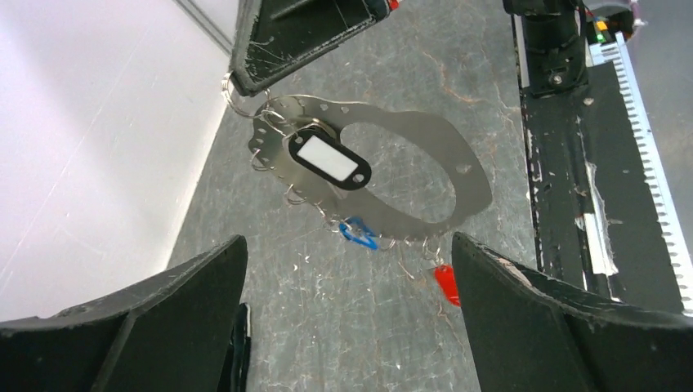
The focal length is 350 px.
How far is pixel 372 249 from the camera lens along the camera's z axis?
1.684 ft

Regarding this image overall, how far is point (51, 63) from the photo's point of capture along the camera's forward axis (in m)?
0.645

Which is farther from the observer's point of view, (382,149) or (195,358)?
(382,149)

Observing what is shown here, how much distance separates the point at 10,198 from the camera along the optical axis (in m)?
0.575

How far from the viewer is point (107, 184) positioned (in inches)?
27.56

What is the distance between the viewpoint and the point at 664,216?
14.16 inches

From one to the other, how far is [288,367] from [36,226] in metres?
0.500

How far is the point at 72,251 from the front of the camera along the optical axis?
0.636 m

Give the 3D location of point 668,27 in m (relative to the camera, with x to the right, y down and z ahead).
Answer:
(0.406, -0.219, 0.451)

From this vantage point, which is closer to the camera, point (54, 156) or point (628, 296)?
point (628, 296)

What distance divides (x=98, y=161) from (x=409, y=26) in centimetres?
67.8

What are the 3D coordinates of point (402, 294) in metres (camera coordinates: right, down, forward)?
(0.066, 0.128, 0.463)

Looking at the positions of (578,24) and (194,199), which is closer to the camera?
(578,24)

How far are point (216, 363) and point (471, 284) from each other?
0.090m

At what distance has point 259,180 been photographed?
725 millimetres

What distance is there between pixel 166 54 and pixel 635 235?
3.157 feet

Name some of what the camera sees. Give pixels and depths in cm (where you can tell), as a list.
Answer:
- blue key (357, 232)
- red key (444, 282): 44.2 cm
- white label (327, 159)
- keyring (470, 175)

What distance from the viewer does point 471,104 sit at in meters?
0.549
